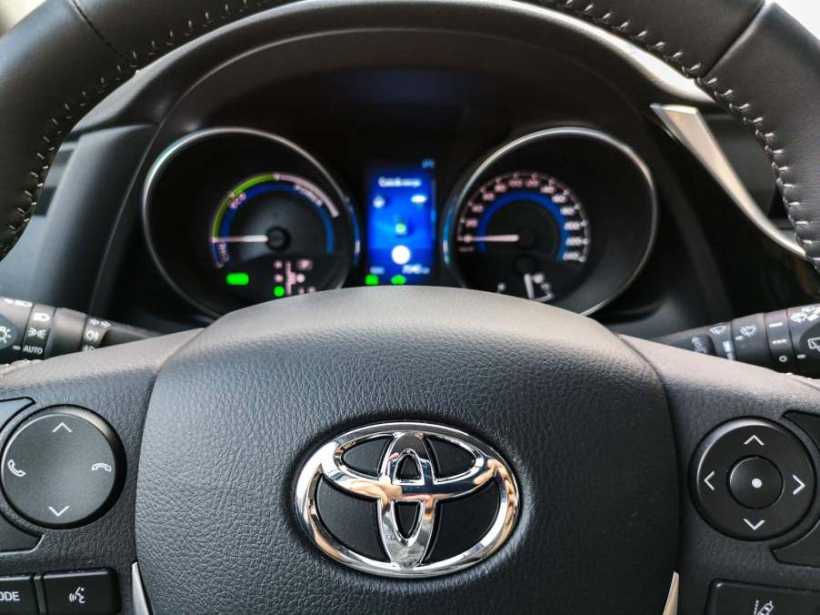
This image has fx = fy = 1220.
I want to know how far the instrument cluster at pixel (397, 218) is from the camera. In mm, please. Format: JSON

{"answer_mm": 673}

Is the speedometer at pixel (553, 220)'s width under 200 mm? Format: JSON

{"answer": true}

For real, which is bigger: the gauge cluster bezel at pixel (535, 152) or the chrome toyota emblem at pixel (406, 499)? Format: JSON

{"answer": "gauge cluster bezel"}

